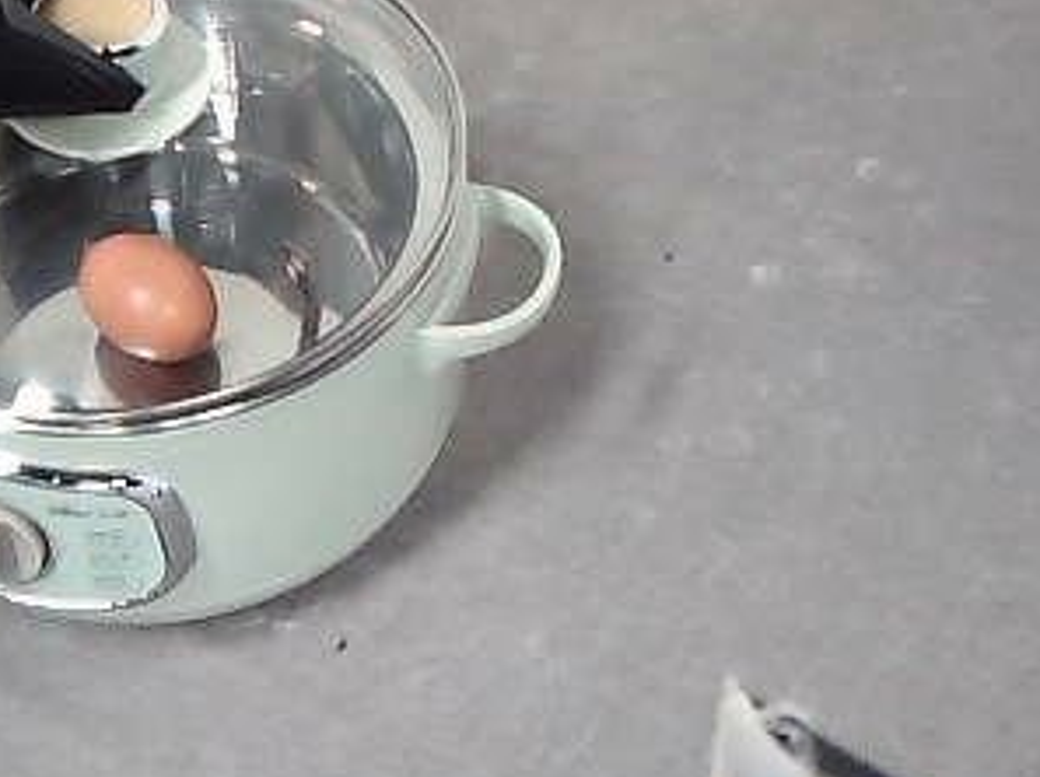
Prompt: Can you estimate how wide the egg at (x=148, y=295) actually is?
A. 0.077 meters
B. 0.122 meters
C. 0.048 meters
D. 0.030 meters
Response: C.

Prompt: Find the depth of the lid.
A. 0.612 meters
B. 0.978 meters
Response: A.

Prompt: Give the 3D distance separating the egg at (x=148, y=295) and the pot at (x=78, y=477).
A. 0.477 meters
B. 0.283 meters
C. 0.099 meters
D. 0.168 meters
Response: C.

